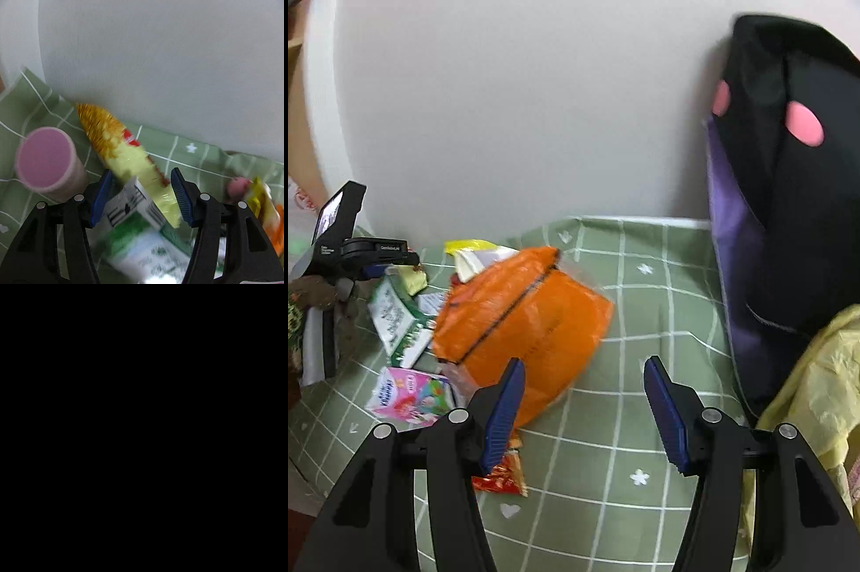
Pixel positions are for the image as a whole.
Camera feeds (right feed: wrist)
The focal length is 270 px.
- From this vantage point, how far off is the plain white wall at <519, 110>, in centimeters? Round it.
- 25 centimeters
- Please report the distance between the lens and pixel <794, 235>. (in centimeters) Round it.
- 16 centimeters
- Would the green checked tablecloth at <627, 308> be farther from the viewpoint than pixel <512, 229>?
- No
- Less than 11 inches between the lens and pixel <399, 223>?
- No
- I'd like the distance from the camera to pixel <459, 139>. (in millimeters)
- 285 millimeters
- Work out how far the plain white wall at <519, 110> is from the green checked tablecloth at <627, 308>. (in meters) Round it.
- 0.24 meters
